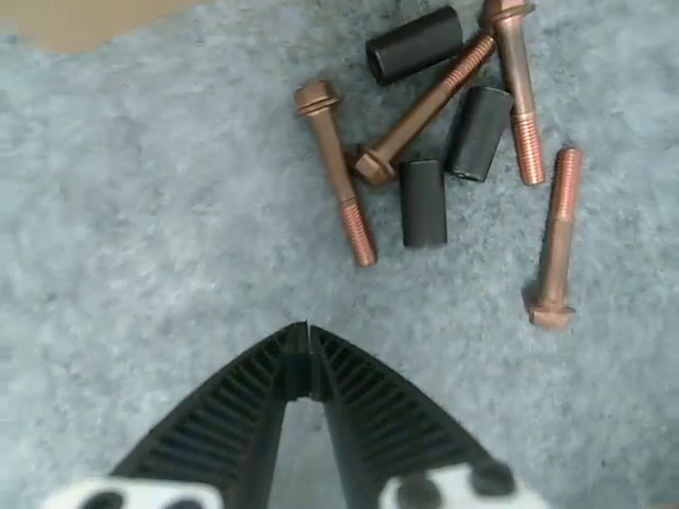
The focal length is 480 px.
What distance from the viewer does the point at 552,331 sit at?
0.719ft

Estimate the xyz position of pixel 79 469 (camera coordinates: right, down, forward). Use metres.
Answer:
(-0.114, 0.095, 0.211)

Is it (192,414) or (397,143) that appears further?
(397,143)

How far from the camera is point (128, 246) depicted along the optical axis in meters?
0.198

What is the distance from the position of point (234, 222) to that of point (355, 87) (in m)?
0.075

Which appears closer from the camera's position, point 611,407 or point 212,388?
point 212,388

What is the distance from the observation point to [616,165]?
8.25 inches

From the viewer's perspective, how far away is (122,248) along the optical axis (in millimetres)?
198

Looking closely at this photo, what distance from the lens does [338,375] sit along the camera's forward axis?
0.111 meters

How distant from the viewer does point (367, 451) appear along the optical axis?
8.9cm

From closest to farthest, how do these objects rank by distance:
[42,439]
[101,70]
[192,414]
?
[192,414] < [101,70] < [42,439]

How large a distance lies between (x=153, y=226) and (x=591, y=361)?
20.5cm

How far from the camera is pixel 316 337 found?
0.401 feet

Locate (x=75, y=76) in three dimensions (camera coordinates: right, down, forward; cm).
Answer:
(-10.2, -6.9, 18.7)

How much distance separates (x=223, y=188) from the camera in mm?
198

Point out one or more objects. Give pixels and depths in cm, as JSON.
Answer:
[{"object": "loose sleeves", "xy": [423, 200], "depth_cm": 18.9}, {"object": "crossed bolt", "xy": [425, 112], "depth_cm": 18.9}]

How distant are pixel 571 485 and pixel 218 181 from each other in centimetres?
21.9

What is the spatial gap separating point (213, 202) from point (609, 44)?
17.8 cm
